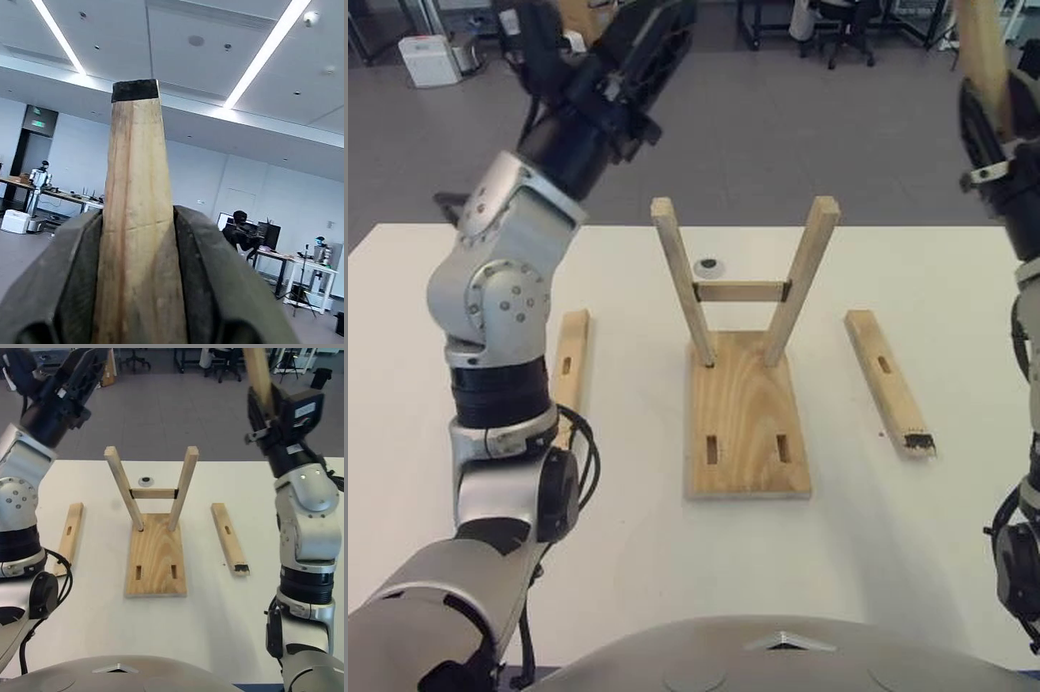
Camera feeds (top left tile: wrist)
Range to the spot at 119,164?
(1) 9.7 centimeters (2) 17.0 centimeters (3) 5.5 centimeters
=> (1)
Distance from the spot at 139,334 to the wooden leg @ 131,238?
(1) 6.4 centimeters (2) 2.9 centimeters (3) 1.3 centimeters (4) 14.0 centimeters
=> (2)
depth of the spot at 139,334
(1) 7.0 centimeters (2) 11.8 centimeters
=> (1)
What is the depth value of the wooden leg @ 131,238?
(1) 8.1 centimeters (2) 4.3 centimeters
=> (1)
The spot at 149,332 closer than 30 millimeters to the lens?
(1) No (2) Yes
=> (1)
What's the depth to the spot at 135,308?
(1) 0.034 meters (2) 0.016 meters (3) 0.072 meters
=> (3)
